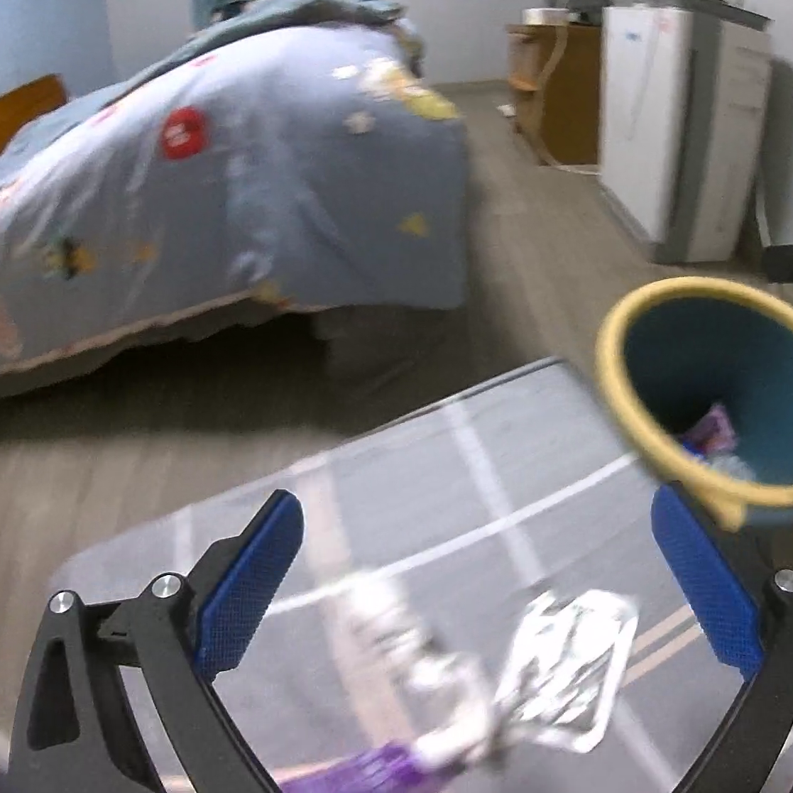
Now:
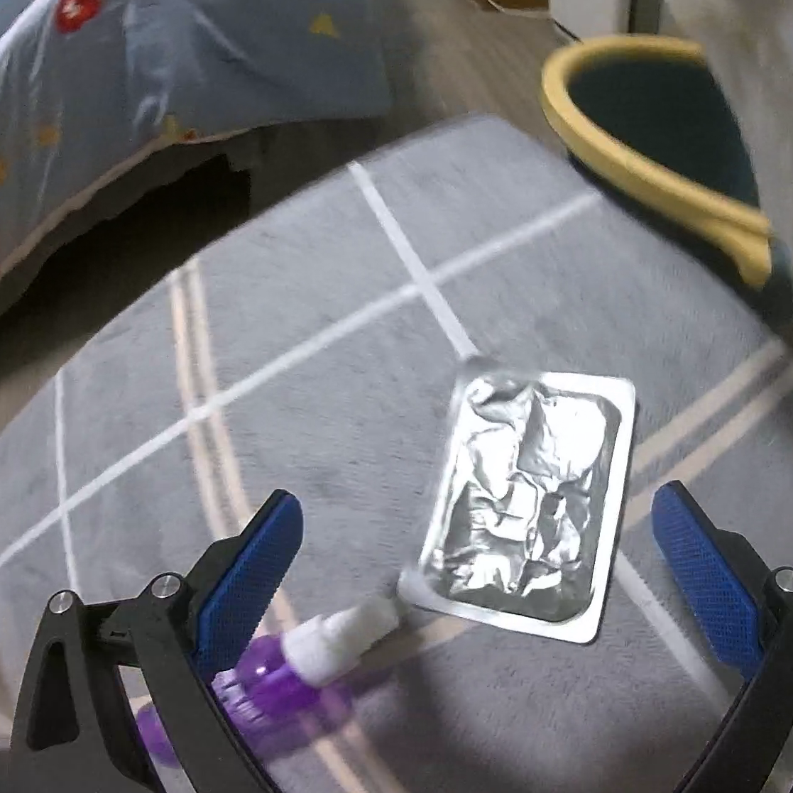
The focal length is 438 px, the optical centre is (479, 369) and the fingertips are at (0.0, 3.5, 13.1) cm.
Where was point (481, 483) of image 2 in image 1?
[537, 661]
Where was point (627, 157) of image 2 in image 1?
[655, 431]
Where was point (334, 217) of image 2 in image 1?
[436, 452]
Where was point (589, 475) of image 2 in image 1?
[605, 655]
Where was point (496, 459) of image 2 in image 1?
[547, 648]
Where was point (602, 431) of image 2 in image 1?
[616, 630]
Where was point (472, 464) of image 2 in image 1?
[532, 650]
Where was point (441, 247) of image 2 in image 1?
[518, 493]
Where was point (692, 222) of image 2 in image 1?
[689, 488]
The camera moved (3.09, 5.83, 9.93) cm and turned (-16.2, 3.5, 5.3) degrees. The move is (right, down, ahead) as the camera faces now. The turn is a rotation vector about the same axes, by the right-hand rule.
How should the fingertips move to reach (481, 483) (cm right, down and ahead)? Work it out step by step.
Same point in image 1: (537, 661)
Lens distortion: too large to triangulate
Depth by eye ≈ 14.8 cm
Right of the camera = (x - centre x) · depth / focal length = (481 - 479) · 14.8 / 438 = 0.1 cm
Down from the camera = (y - centre y) · depth / focal length = (483 - 369) · 14.8 / 438 = 3.9 cm
From the fingertips = (right, down, depth) - fingertips = (0.1, 3.9, 14.8) - (0.0, 3.5, 13.1) = (0.1, 0.4, 1.7) cm
Would the fingertips close on that exact spot? no
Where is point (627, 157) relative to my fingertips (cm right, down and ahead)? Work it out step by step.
Same point in image 1: (655, 431)
Lens distortion: too large to triangulate
Depth by eye ≈ 18.3 cm
Right of the camera ≈ 7.1 cm
Down from the camera ≈ -10.1 cm
From the fingertips = (right, down, depth) - fingertips = (7.1, -10.1, 18.3) - (0.0, 3.5, 13.1) = (7.1, -13.6, 5.2) cm
Would the fingertips close on that exact spot? no
